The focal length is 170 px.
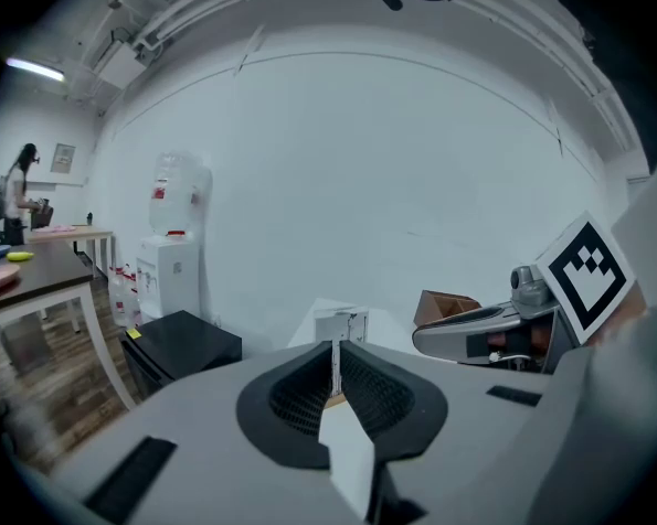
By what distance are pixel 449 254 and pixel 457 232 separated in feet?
0.377

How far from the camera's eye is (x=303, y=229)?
776 millimetres

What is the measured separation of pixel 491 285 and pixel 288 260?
3.584 ft

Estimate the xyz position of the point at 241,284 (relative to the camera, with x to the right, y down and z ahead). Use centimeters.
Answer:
(-48.6, 12.1, 87.4)

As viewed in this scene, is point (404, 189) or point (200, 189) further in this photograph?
point (200, 189)

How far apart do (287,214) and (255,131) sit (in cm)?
52.8

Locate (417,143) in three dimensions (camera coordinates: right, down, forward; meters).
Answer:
(0.422, -0.569, 0.630)

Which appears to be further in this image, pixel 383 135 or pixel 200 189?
pixel 200 189

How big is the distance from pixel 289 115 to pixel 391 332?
42.69 inches

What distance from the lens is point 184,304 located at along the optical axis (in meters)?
0.807

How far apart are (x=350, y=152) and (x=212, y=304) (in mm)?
1169

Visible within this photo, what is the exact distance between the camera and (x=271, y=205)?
30.82 inches

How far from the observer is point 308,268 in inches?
31.53

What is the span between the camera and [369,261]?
75.2cm

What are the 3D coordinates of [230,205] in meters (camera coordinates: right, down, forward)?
(-0.539, -0.308, 0.816)

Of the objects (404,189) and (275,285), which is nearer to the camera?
(404,189)

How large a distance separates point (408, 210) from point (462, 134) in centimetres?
54.8

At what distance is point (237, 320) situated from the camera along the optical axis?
91.8 cm

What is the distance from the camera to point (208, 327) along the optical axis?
0.686 metres

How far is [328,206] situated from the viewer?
2.434 feet

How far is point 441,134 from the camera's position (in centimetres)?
59.9
